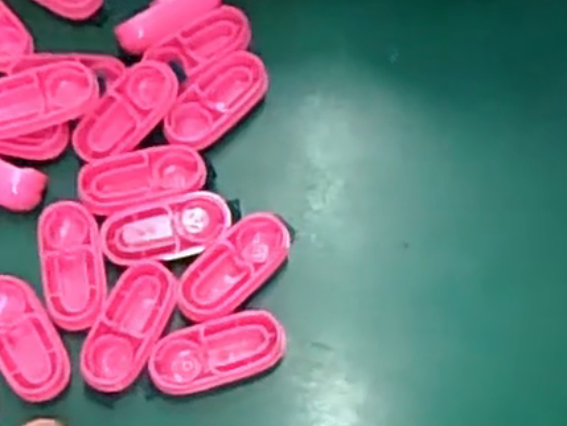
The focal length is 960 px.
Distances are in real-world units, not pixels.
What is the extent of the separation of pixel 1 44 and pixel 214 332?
0.11 meters

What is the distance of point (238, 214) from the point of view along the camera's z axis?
26.0 cm

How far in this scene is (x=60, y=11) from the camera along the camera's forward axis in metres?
0.28

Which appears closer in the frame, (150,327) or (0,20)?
(150,327)

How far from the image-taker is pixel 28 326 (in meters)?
0.24

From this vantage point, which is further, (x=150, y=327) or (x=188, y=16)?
(x=188, y=16)

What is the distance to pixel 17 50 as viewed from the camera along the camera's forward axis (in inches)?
10.81

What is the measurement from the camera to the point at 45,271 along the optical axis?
0.25 meters

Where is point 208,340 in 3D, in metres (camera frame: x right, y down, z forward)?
(-0.019, 0.032, 0.244)

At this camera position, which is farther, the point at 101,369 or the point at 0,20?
the point at 0,20

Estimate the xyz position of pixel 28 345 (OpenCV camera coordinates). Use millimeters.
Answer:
(-64, 33, 243)

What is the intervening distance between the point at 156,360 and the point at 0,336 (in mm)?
40

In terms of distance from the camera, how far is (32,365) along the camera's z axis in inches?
9.49

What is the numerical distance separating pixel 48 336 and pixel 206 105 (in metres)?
0.08

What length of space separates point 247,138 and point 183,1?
44 mm

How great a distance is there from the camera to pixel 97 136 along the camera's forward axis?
10.55 inches

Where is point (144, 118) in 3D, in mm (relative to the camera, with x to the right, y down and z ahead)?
(-38, -26, 263)

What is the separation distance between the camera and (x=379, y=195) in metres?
0.27

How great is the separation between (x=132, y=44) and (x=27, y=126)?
0.135ft

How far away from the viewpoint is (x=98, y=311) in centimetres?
24.7

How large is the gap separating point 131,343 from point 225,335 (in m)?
0.02
